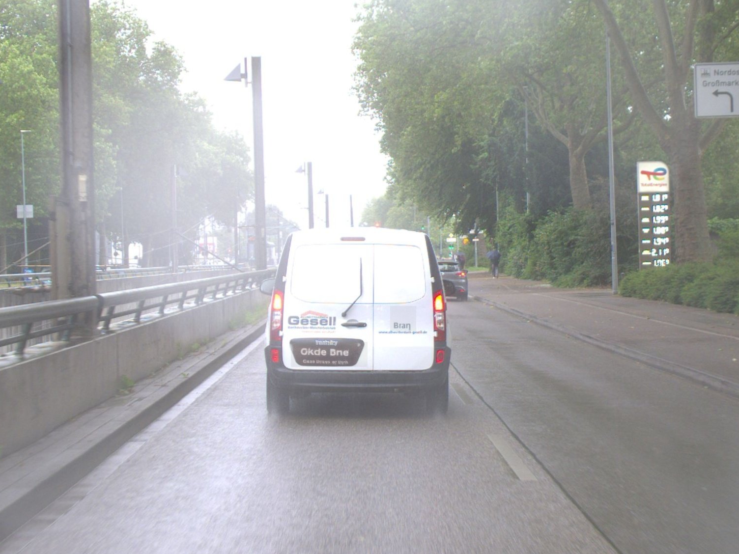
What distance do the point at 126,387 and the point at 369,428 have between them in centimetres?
280

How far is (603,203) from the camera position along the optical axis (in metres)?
72.8

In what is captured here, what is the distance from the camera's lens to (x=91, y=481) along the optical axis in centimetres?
1140

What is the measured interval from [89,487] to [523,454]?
3.62 m

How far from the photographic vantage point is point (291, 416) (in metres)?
15.1

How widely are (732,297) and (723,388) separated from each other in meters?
18.3

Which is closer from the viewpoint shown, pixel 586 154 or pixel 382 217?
pixel 382 217

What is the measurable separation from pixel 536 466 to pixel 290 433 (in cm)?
322

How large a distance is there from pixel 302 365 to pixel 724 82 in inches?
935

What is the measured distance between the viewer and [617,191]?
67.1 meters

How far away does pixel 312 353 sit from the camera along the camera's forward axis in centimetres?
1494

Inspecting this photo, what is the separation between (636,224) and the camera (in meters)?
64.7

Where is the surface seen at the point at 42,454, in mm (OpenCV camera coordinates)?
(-2293, 1230, 11787)

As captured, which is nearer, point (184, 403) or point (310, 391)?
point (310, 391)

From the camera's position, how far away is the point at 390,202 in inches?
591

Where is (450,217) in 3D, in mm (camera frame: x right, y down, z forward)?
(722, -525, 14961)

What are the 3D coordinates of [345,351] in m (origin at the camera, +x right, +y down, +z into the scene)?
(-0.22, 0.66, 15.01)

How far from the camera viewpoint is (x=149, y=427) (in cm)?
1430

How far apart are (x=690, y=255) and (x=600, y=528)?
4062 cm

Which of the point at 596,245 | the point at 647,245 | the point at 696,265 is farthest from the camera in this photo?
the point at 596,245

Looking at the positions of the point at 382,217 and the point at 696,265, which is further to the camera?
the point at 696,265

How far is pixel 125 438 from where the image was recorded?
1297cm

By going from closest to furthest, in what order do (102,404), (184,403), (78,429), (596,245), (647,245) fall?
(78,429) → (102,404) → (184,403) → (647,245) → (596,245)
